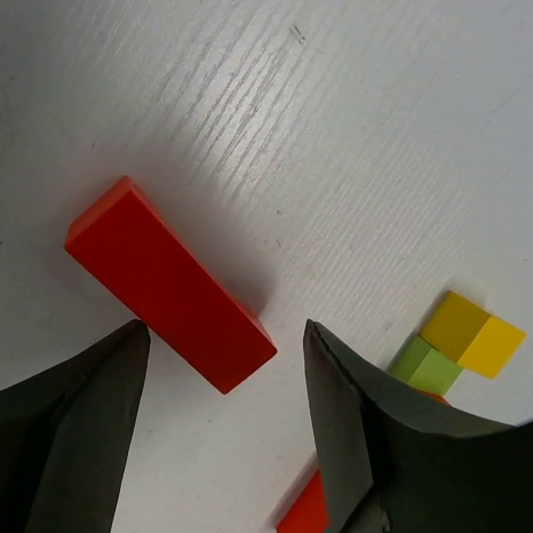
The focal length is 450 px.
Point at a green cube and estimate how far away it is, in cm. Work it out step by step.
Pixel: (420, 366)
Edge pixels: (402, 353), (449, 387)
Apparent span = √((449 - 402)² + (387 - 353)²) = 58 px
Actual span ≈ 2.6 cm
Depth = focal length × actual span / apparent span = 450 × 2.6 / 58 = 20.2 cm
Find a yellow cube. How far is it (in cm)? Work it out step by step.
Pixel: (474, 337)
Edge pixels: (433, 315), (509, 358)
Apparent span = √((509 - 433)² + (358 - 315)²) = 87 px
Actual span ≈ 3.5 cm
Depth = focal length × actual span / apparent span = 450 × 3.5 / 87 = 18.1 cm
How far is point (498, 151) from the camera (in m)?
0.176
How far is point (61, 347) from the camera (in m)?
0.161
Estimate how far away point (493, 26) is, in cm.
15.6
